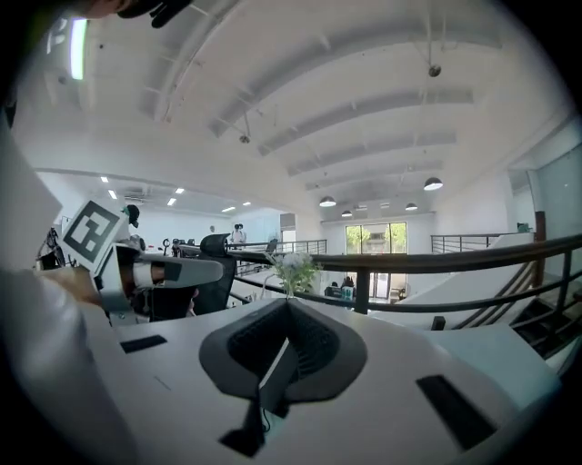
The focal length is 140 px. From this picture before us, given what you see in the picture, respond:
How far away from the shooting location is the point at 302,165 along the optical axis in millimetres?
4467

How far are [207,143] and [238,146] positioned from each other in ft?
2.74

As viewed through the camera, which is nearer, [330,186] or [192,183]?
[192,183]

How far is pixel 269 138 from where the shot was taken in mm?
3225

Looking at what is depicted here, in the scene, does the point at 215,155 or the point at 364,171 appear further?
the point at 364,171

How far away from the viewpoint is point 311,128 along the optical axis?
9.206 feet

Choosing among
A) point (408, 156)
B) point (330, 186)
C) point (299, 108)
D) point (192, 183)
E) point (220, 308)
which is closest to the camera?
point (220, 308)

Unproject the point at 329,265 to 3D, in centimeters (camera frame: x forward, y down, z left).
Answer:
(62.4, 16.8, -18.2)

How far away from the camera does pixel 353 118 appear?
2302mm

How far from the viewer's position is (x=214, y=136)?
2.70 meters

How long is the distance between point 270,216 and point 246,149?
2.83 metres

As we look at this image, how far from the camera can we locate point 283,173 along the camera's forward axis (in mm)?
4741

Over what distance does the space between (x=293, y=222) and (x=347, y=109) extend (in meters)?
4.12

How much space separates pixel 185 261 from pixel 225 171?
12.375ft

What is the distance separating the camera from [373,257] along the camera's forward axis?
1.733 feet

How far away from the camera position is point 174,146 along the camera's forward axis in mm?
2096

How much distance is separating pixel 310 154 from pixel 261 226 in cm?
325.8

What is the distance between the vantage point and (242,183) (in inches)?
142.83

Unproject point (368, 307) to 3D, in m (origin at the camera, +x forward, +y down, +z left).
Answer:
(0.525, 0.351, -0.352)

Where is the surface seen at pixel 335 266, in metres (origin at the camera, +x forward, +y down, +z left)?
(0.613, 0.171, -0.206)

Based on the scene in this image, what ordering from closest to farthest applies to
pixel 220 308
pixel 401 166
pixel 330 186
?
pixel 220 308
pixel 401 166
pixel 330 186

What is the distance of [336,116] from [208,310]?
3.81 meters

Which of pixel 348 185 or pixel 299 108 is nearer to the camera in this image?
pixel 299 108
